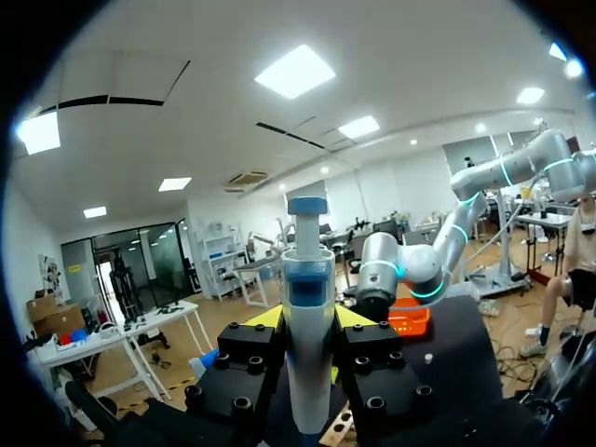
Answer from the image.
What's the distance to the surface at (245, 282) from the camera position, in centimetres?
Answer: 447.1
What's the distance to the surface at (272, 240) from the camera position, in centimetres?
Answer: 310.9
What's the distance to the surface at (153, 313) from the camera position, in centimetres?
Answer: 140.0
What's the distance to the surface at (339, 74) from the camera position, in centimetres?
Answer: 153.8
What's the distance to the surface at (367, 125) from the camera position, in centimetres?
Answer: 276.6
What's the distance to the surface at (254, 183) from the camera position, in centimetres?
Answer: 493.6
